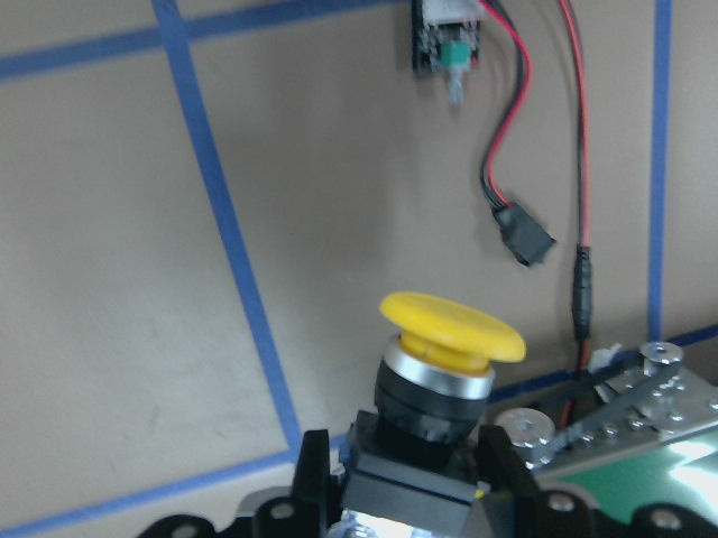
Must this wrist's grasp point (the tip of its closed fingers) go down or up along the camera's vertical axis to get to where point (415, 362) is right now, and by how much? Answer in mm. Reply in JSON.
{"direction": "up", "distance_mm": 33}

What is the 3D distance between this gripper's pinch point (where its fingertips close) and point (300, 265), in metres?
0.137

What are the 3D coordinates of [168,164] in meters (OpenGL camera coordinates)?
(-0.091, 0.050, -0.244)

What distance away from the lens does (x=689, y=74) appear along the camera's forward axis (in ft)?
0.923

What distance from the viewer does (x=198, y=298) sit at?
26.9 centimetres

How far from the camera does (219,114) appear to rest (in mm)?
242

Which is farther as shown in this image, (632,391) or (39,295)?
(632,391)

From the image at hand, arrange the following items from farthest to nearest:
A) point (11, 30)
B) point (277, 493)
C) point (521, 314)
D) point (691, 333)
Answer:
point (691, 333)
point (521, 314)
point (11, 30)
point (277, 493)

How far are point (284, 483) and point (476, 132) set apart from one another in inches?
9.23

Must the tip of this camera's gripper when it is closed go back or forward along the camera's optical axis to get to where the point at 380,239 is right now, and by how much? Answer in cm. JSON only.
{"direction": "forward", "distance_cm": 11.8}

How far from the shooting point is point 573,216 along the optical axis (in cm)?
29.6

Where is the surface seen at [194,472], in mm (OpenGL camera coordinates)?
(-98, -118, -305)

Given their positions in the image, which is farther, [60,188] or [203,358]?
[203,358]

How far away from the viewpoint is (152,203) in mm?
249

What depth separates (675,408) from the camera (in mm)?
289

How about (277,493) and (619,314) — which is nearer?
(277,493)

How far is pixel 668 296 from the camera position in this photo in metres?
0.328

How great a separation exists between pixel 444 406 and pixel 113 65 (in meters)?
0.202

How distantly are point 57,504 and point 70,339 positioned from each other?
0.348ft

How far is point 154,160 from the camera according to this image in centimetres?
24.3

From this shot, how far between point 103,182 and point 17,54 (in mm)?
61

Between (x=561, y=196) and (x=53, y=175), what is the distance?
0.257m

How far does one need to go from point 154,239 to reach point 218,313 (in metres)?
0.050

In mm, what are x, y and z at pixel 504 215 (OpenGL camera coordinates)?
(76, 30, -277)

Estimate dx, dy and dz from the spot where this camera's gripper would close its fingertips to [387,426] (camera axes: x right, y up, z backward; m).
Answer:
(-0.006, 0.015, 0.020)

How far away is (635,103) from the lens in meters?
0.281

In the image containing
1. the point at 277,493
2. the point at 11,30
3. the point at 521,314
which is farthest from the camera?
the point at 521,314
